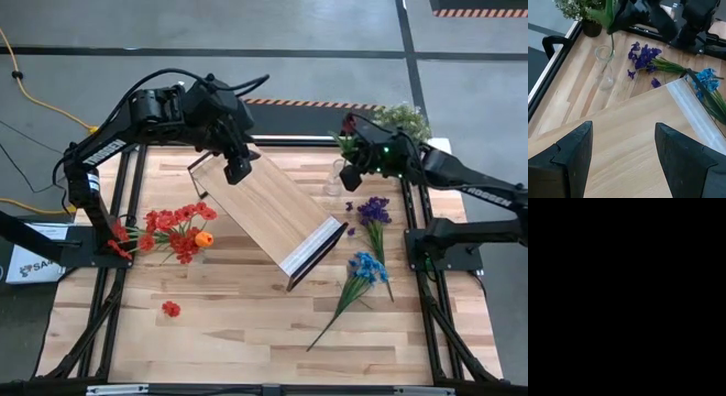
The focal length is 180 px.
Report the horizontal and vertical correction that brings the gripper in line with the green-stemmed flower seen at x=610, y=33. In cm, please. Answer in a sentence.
To face the green-stemmed flower seen at x=610, y=33 head-on, the hand should translate 1.1 centimetres left and 6.0 centimetres up.

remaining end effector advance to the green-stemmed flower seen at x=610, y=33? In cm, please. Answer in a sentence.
Only counting the approach direction, the green-stemmed flower seen at x=610, y=33 is forward of the fingertip plane by 29.0 centimetres.

